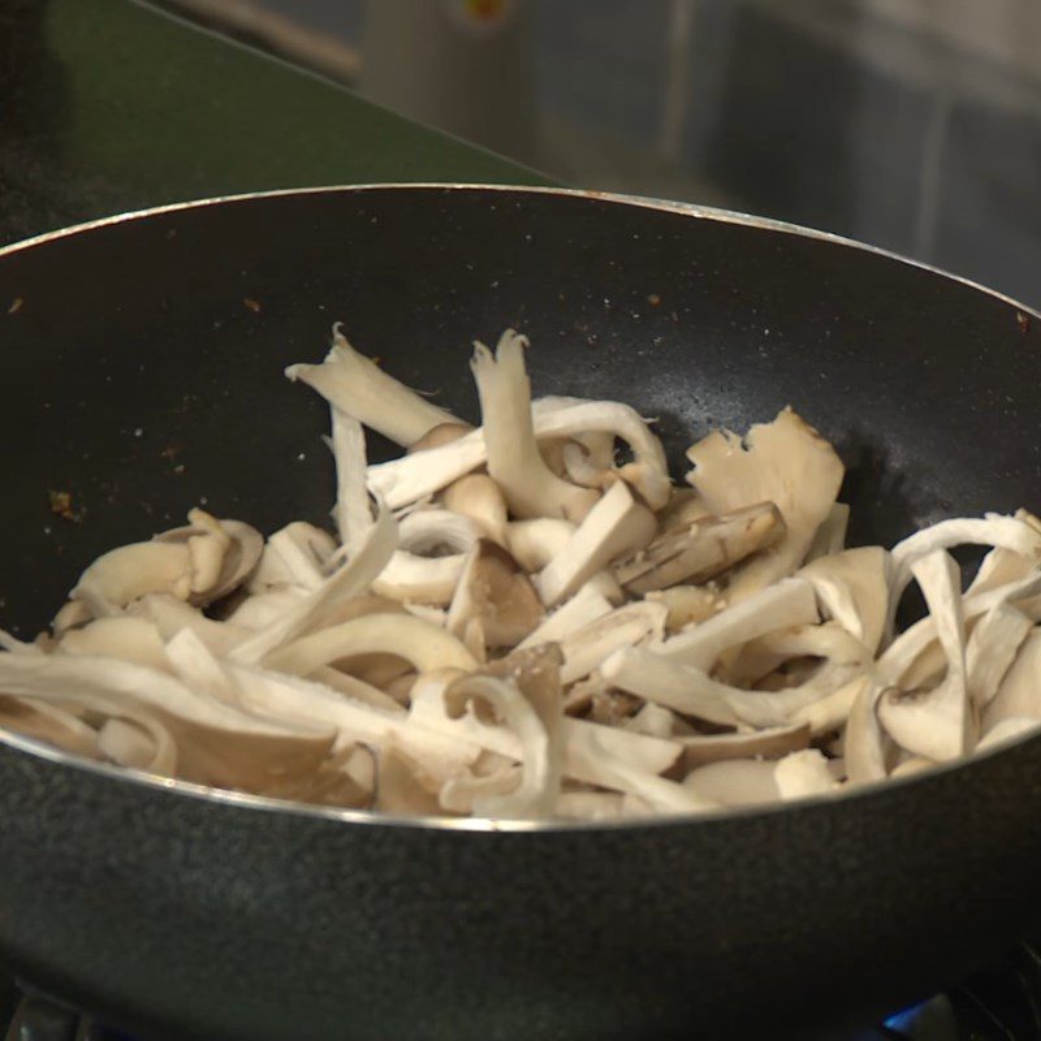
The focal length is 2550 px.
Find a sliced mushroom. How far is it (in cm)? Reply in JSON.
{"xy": [949, 698], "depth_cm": 53.4}
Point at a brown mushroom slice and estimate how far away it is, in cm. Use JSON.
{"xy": [544, 424], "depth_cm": 63.8}
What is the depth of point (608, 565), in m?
0.612
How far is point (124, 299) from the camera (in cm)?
63.3
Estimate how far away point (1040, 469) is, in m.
0.605
